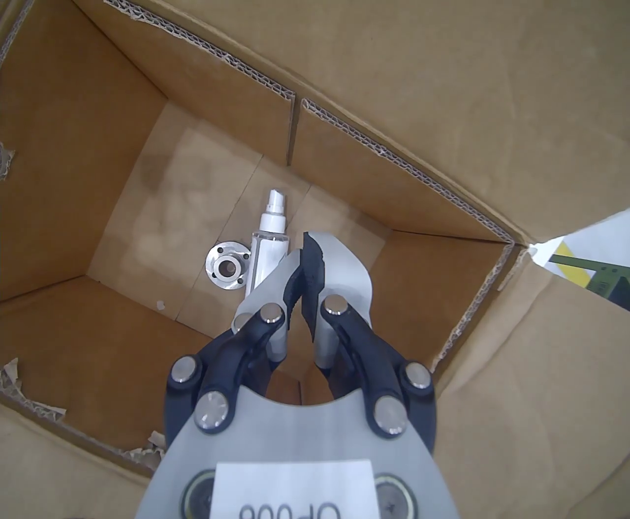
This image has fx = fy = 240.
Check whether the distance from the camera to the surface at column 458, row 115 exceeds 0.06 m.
yes
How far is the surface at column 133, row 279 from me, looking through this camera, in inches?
10.4 in
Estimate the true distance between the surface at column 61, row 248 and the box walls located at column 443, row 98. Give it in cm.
30.9 cm
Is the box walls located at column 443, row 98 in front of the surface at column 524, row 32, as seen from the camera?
no
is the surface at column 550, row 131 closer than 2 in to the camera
no
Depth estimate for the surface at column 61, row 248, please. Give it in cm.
20.7 cm
